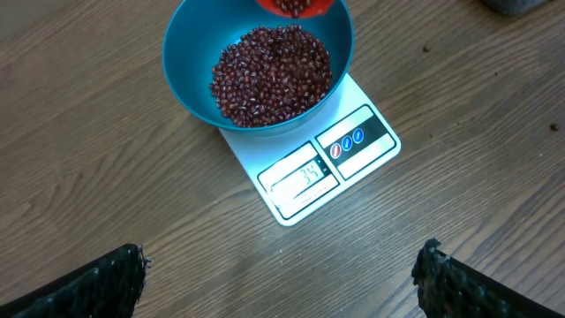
- Which way should I jog the tool to line it up with the scale at [304, 180], left or right?
a) left b) right
- b
- How much reach is still needed along the approach axis to get level with the scale at [304, 180]?
a) 133 millimetres b) 186 millimetres
- b
